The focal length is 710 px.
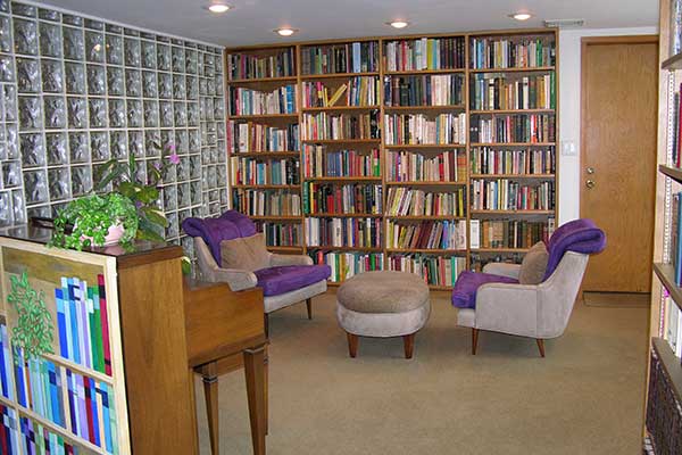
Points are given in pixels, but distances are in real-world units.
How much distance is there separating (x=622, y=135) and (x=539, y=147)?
694 mm

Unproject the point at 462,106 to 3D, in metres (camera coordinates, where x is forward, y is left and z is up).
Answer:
(6.27, -1.06, 1.06)

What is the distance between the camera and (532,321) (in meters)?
4.56

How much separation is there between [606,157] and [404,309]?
2737mm

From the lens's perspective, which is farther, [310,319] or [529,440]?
[310,319]

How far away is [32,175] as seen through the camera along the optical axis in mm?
4449

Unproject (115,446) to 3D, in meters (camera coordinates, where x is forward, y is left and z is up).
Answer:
(2.36, 0.74, -0.72)

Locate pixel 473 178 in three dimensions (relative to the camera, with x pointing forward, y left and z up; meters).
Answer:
(6.31, -1.17, 0.44)

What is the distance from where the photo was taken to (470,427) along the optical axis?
11.9 ft

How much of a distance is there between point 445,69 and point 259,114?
1.79 meters

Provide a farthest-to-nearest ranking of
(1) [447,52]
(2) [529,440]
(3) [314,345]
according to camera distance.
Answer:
(1) [447,52], (3) [314,345], (2) [529,440]

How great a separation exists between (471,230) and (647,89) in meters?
1.90

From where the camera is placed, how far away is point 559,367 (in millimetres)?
4453

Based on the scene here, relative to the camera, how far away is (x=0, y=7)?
13.6 feet

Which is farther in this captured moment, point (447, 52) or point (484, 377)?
point (447, 52)

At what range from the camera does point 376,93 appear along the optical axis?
6.42 metres

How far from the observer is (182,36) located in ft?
19.6

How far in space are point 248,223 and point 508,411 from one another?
2749mm

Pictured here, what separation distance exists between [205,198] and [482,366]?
310cm

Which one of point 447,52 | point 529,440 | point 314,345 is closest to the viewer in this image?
point 529,440

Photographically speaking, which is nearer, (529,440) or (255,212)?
(529,440)

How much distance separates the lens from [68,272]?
2393mm

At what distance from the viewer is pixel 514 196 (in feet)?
20.5
